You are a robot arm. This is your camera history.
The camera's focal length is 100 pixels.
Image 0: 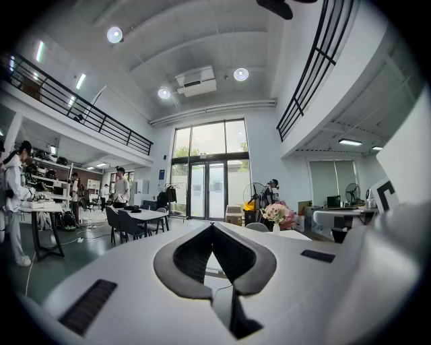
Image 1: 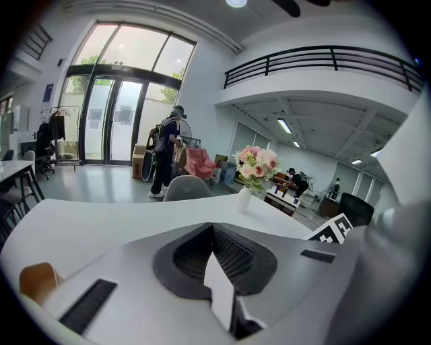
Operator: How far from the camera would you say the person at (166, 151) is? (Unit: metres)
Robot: 1.41
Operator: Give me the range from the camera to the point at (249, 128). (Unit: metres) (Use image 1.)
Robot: 4.33
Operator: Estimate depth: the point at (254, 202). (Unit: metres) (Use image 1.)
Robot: 0.59
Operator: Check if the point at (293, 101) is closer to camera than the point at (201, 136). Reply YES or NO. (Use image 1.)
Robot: YES
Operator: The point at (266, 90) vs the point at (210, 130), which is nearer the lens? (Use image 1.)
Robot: point at (266, 90)
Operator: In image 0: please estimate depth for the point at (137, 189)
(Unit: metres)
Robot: 4.07
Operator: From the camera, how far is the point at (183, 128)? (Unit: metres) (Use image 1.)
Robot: 2.14
